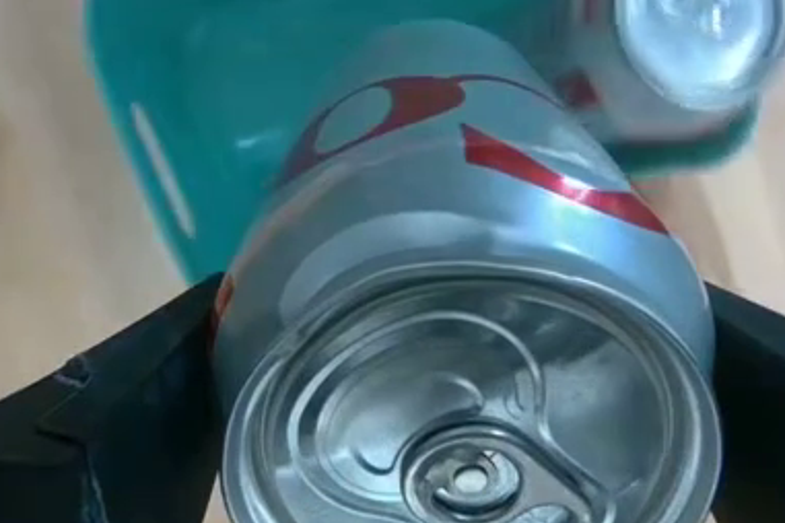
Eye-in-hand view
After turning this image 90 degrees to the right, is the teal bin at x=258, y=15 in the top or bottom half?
top
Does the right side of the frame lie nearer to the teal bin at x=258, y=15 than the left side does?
no
